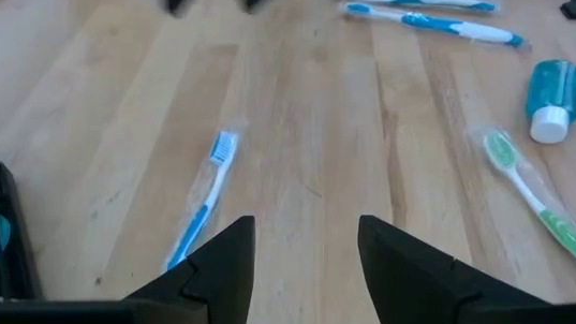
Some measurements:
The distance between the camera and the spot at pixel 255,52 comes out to 35.7 cm.
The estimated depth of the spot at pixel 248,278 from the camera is 9.2 cm.
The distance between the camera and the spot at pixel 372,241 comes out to 9.4 cm.
